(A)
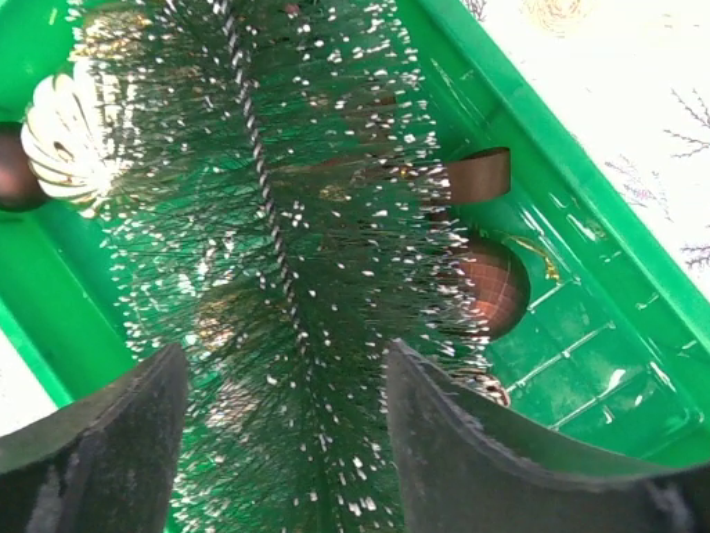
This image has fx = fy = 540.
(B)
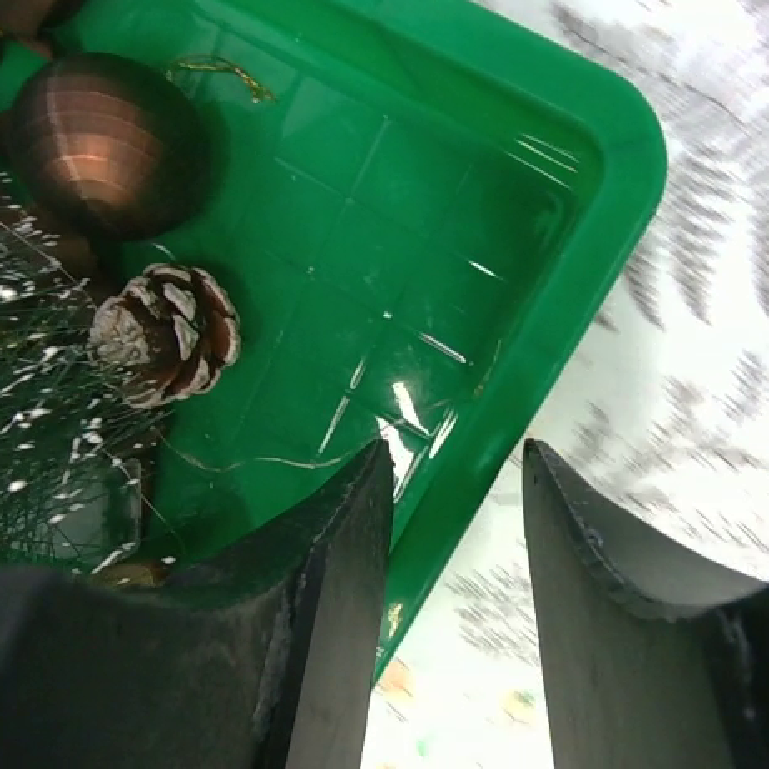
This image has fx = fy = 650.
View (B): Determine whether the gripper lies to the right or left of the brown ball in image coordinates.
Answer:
Right.
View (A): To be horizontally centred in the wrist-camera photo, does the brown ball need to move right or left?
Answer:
Right.
